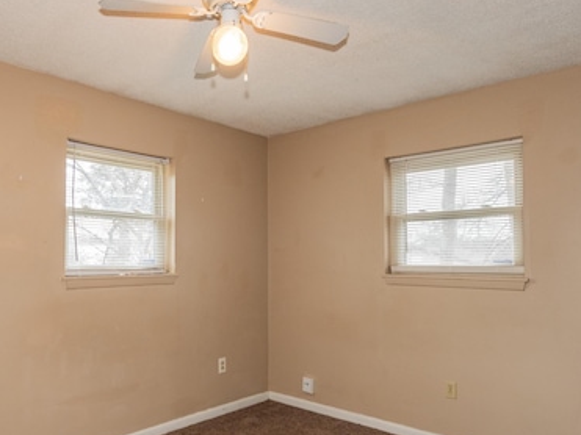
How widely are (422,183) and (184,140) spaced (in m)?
1.81

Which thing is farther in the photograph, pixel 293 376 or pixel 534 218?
pixel 293 376

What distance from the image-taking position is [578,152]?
3.15 metres

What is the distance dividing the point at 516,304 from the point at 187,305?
2.24 metres

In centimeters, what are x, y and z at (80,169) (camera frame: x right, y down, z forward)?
(-139, -32, 305)

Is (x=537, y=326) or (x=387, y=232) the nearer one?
(x=537, y=326)

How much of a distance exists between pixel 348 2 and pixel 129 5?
1.02 meters

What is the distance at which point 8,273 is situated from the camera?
8.35ft

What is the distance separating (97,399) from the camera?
2.93 m

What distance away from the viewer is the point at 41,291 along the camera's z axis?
270 centimetres

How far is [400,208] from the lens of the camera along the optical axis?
3.87 metres

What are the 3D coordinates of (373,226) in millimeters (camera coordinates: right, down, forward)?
(612, 79, 3870)

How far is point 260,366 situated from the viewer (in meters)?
4.30

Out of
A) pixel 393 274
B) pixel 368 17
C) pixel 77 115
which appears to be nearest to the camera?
pixel 368 17

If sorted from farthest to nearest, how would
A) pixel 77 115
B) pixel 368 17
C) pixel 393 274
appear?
pixel 393 274, pixel 77 115, pixel 368 17

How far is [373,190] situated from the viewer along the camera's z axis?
389 centimetres

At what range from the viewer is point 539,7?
2.50 m

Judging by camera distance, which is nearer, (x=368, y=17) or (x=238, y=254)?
(x=368, y=17)

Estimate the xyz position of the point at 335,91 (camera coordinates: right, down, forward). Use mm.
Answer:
(280, -839, 3440)

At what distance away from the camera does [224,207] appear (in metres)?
4.05

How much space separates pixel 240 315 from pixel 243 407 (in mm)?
800

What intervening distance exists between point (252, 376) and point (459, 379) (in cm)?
169

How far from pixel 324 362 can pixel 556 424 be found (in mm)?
1598
